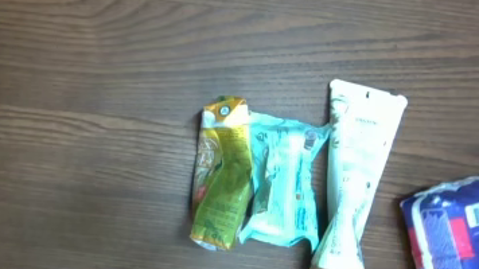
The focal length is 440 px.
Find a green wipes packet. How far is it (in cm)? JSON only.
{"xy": [287, 140], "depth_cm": 40.3}
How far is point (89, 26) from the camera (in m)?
0.44
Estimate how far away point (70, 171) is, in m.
0.43
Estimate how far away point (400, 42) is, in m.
0.45
